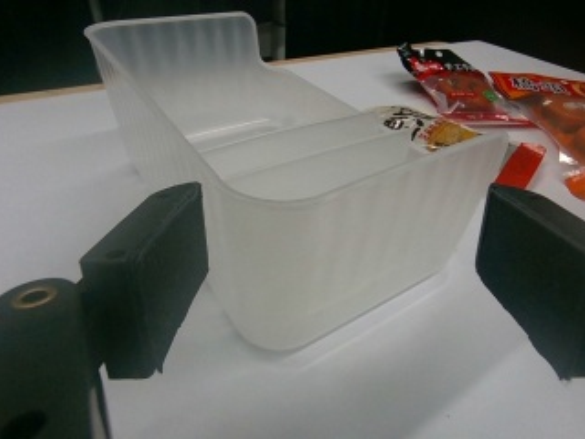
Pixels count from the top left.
Question: Estimate depth: the spot at pixel (x=459, y=79). I need it in inches.
Answer: 16.5 in

Question: Estimate depth: the spot at pixel (x=397, y=383). I need it in inches.
Answer: 6.7 in

Question: Estimate depth: the spot at pixel (x=37, y=121). I need it in inches.
Answer: 14.0 in

Question: Estimate depth: the spot at pixel (x=132, y=370). I need it in inches.
Answer: 3.0 in

